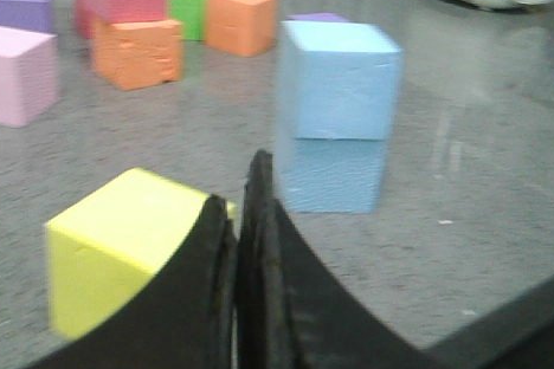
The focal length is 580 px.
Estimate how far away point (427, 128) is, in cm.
53.3
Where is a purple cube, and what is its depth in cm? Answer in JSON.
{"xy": [8, 6], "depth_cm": 56.7}
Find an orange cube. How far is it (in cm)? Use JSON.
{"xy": [240, 15], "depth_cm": 64.9}
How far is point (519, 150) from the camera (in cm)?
50.6
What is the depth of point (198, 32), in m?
0.700
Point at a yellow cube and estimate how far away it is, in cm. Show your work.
Pixel: (111, 240)
Edge pixels: (50, 292), (181, 184)
Span in the image = sqrt((181 - 50)^2 + (292 - 184)^2) = 170 px
True span ≈ 7.7 cm
Distance = focal length * true span / span in the image = 580 * 7.7 / 170 = 26.3 cm
